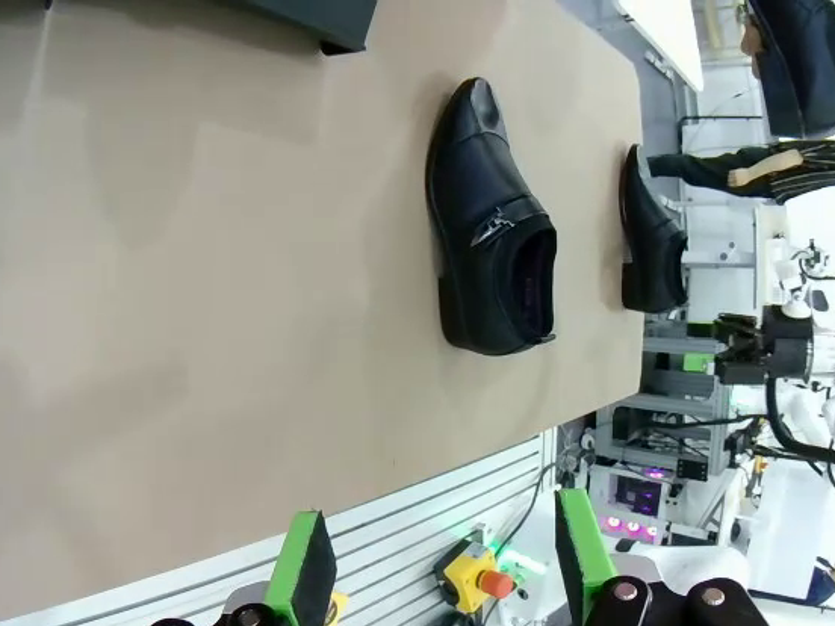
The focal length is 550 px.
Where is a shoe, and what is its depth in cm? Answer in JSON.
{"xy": [496, 233], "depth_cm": 46.8}
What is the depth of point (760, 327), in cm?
62.3
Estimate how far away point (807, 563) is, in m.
2.331
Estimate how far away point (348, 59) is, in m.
0.409
